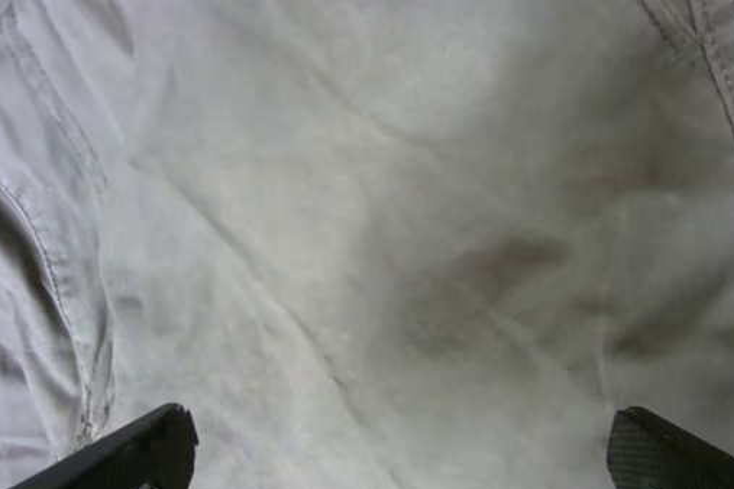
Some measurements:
Measure how far the wrinkled grey cloth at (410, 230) is from the gripper's fingertips.
1. 3.9 cm 2. 0.9 cm 3. 1.8 cm 4. 8.2 cm
Answer: 4
